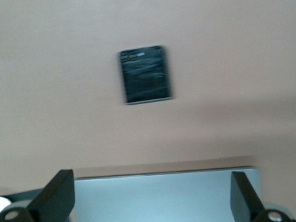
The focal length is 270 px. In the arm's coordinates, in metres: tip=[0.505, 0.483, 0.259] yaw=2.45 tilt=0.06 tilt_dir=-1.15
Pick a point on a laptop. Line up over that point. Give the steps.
Laptop: at (164, 204)
Where the gripper would land: (172, 104)
Error right in the picture ~ -0.016 m
Error up in the picture ~ -0.165 m
Picture right, in the arm's axes = (cos(yaw), sin(yaw)) = (cos(2.45), sin(2.45)) = (-0.770, 0.638)
Picture up, in the arm's axes = (-sin(yaw), cos(yaw)) = (-0.638, -0.770)
Move = error right * picture right + error up * picture up = -0.016 * (-0.770, 0.638) + (-0.165) * (-0.638, -0.770) = (0.118, 0.117) m
Goal = tip + move = (0.505, 0.483) + (0.118, 0.117) = (0.623, 0.600) m
Length of the move = sqrt(0.118**2 + 0.117**2) = 0.166 m
Lined up already (within 0.02 m)? 0.166 >= 0.02, so no
